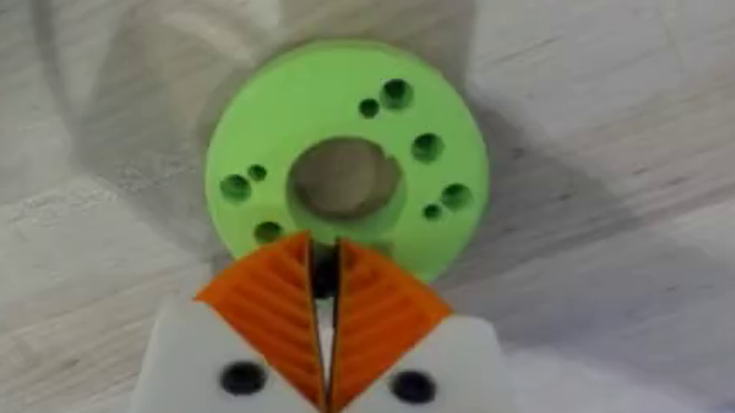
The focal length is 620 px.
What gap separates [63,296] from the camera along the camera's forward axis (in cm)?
23.1

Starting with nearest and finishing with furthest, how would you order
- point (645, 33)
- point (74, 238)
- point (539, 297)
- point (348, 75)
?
point (348, 75) < point (645, 33) < point (74, 238) < point (539, 297)

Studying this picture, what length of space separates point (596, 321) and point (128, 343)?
183 mm

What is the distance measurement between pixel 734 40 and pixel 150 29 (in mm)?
178

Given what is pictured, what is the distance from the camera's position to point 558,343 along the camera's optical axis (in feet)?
0.822

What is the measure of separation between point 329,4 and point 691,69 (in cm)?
11.4

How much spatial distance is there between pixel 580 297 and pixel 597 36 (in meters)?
0.097

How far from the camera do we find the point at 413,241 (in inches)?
8.39

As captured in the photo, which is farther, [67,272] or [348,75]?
[67,272]

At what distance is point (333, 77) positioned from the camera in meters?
0.178

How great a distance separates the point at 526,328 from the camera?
24.6 cm

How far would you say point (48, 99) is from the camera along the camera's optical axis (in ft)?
0.645

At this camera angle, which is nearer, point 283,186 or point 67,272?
point 283,186

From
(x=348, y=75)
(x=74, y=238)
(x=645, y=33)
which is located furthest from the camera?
(x=74, y=238)

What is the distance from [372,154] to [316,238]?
0.034 metres

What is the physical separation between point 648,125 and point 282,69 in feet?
0.397

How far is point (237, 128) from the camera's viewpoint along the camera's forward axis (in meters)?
0.183

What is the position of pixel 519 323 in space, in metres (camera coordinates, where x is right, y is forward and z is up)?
(0.058, 0.245, -0.045)

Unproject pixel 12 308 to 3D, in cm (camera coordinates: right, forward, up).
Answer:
(-13.8, 23.2, -4.0)

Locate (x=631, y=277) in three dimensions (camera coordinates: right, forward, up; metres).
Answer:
(0.096, 0.238, -0.026)

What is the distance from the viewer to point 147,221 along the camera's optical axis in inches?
8.59

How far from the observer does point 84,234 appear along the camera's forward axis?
0.720 ft
